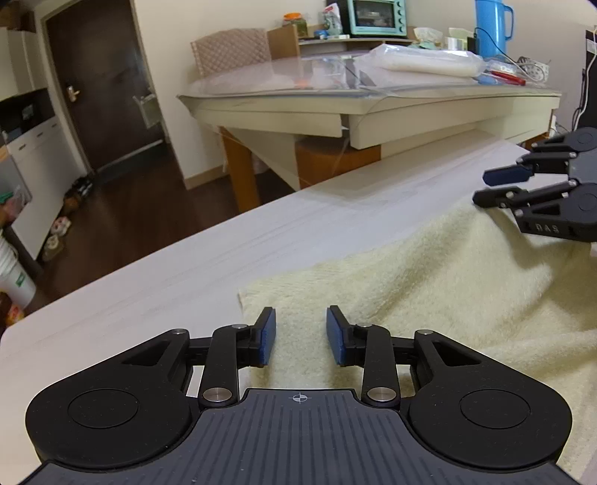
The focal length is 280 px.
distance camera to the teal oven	125.0 centimeters
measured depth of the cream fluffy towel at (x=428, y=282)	17.1 centimeters
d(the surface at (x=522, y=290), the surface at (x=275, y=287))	18.2 centimeters
